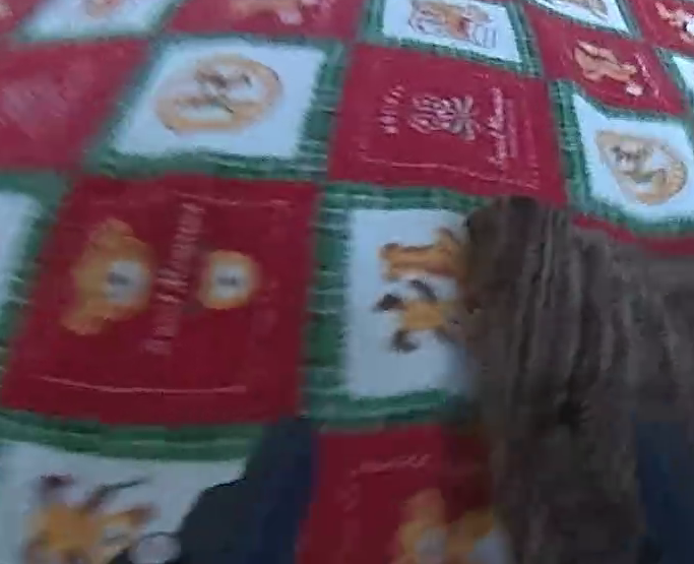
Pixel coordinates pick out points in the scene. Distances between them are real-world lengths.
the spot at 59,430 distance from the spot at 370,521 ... 3.3 inches
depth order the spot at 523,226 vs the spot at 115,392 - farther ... the spot at 523,226
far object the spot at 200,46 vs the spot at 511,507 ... the spot at 200,46
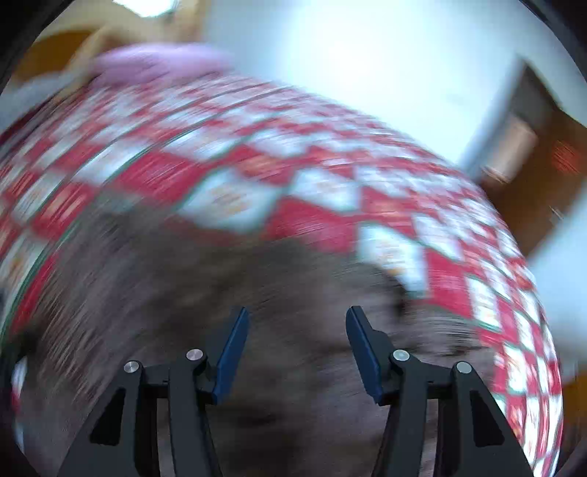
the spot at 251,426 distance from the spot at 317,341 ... 2.7 inches
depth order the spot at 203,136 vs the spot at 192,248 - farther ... the spot at 203,136
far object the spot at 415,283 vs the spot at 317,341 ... the spot at 415,283
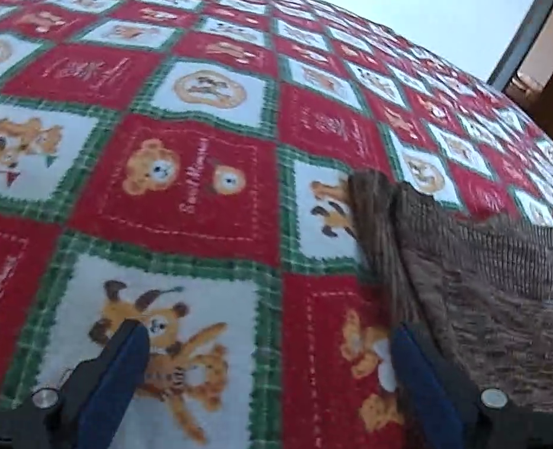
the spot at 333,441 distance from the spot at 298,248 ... 3.3 inches
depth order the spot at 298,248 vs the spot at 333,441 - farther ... the spot at 298,248
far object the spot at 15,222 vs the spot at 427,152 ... the spot at 427,152
